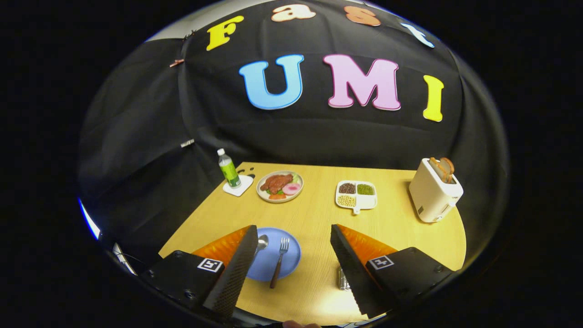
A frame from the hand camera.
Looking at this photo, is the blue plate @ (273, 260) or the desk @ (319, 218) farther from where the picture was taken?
desk
